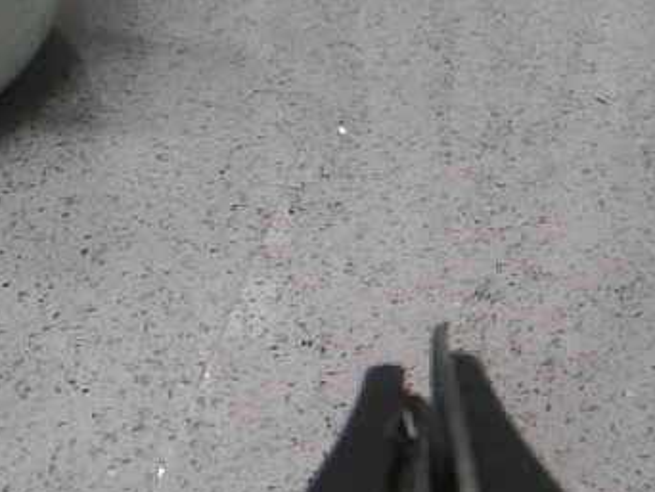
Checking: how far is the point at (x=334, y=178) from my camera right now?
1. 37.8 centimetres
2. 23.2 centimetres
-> 1
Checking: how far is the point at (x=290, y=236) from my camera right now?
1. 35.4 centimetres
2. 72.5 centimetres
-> 1
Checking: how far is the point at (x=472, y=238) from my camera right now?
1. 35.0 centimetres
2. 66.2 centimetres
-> 1
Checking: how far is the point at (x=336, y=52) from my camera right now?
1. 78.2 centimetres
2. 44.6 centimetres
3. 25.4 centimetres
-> 2
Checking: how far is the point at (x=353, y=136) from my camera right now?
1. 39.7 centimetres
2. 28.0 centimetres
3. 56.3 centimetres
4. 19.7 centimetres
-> 1
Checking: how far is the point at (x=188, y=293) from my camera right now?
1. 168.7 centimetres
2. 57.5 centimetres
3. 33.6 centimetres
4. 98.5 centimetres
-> 3
